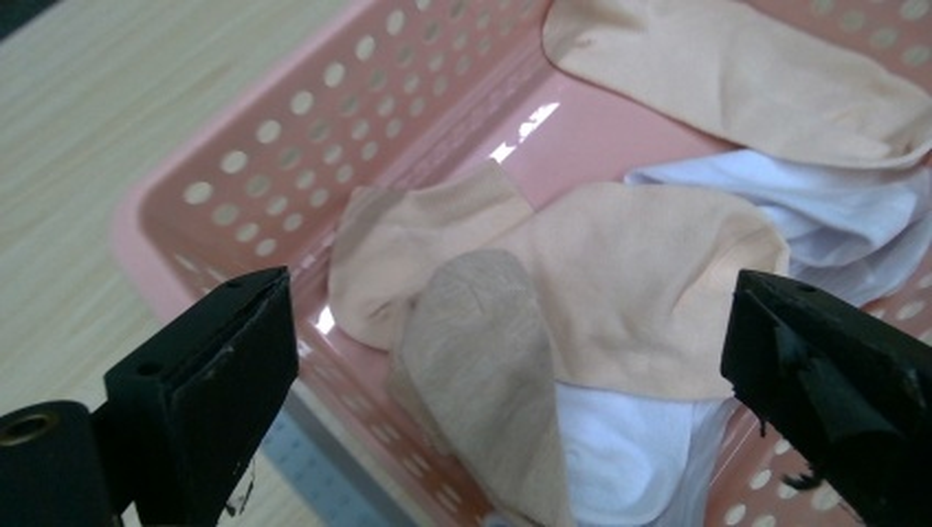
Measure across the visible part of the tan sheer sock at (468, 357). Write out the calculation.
Real size ≈ 6.9 cm
Edges: (456, 260), (486, 493)
Size in the image = √((486 − 456)² + (493 − 260)²) = 235 px
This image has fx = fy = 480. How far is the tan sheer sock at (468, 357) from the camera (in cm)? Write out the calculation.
Distance from the camera = focal length × real size / size in the image = 480 × 6.9 / 235 = 14.1 cm
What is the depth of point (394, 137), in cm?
21.3
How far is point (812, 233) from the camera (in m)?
0.175
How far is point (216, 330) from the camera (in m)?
0.069
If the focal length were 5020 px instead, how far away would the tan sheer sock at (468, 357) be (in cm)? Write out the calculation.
Distance from the camera = focal length × real size / size in the image = 5020 × 6.9 / 235 = 147.4 cm
